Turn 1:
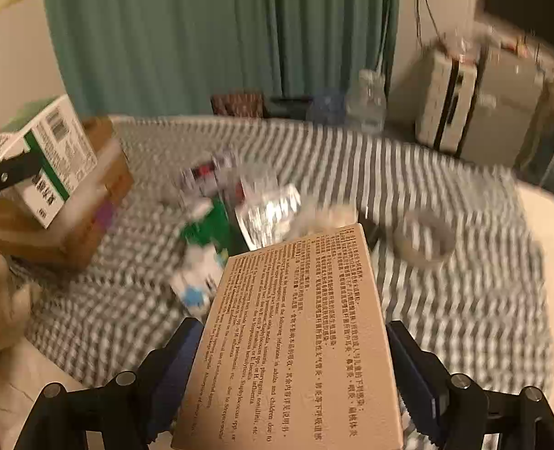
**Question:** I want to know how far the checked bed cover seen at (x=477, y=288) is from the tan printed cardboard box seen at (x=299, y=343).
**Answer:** 30.9 cm.

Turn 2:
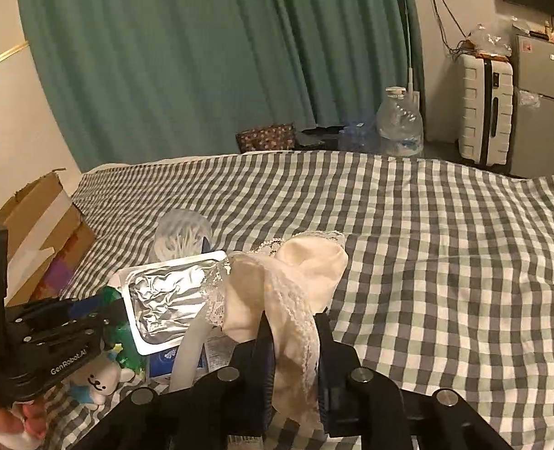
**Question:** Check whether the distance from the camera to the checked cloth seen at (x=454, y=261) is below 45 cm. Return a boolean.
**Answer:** True

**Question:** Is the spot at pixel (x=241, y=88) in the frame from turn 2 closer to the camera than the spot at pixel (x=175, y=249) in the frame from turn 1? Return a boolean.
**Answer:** False

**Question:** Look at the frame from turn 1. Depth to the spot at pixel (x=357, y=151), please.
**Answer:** 46.6 cm.

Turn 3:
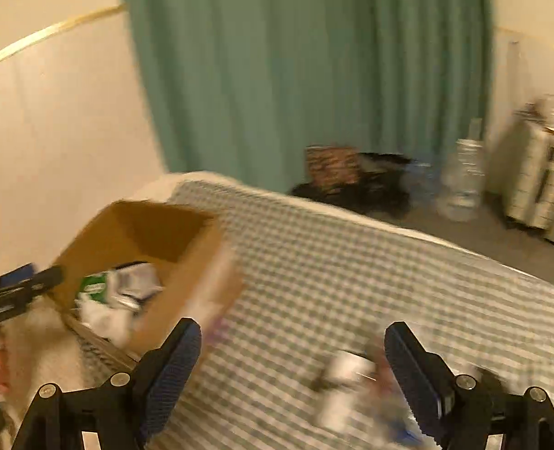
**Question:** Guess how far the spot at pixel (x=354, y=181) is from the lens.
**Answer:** 162.7 cm.

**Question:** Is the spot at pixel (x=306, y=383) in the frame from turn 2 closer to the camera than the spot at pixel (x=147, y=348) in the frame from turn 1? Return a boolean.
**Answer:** True

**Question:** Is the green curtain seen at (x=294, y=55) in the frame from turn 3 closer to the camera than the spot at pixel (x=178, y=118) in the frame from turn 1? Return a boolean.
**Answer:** False

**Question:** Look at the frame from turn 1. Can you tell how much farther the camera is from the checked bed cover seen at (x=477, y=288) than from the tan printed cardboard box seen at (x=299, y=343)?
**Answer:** 19.2 cm.

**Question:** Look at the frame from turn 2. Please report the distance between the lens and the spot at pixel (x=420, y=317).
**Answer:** 16.6 cm.

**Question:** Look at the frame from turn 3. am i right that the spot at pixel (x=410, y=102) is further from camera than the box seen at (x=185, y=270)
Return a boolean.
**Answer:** True

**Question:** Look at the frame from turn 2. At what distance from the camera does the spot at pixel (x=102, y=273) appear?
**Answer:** 33.3 cm.

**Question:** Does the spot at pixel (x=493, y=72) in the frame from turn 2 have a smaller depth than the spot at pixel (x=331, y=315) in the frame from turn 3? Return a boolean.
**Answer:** False

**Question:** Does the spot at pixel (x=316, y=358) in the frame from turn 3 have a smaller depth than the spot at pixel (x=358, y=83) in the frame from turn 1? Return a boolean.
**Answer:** True

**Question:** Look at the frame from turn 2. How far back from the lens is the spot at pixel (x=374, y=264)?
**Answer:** 22.1 cm.

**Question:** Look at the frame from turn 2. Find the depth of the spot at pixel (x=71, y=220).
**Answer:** 36.5 cm.

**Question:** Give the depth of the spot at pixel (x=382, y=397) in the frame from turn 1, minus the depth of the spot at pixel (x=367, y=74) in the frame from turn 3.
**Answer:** -162.3 cm.

